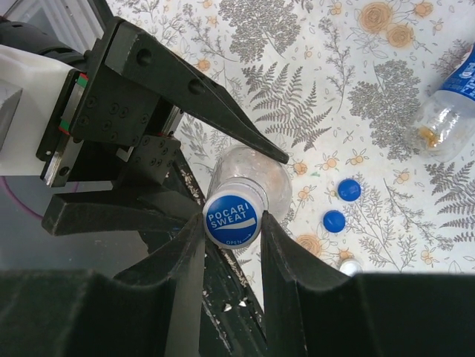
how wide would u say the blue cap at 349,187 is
about 3.0 centimetres

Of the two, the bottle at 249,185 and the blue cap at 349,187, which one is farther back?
the blue cap

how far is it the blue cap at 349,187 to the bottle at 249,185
about 28.1 centimetres

